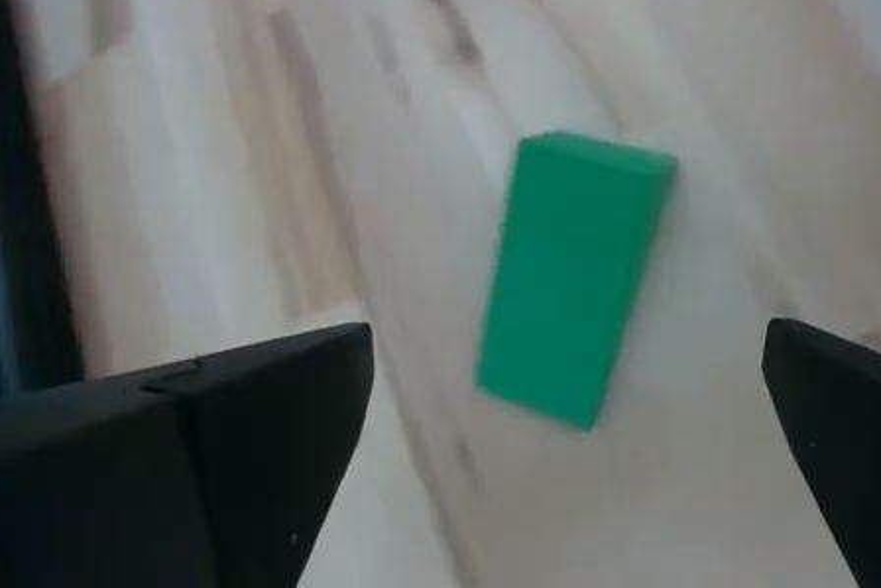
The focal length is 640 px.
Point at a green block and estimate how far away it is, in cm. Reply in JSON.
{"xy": [571, 274], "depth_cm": 13.5}
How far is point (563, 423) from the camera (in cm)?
14.6
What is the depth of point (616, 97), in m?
0.15
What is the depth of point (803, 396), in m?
0.09
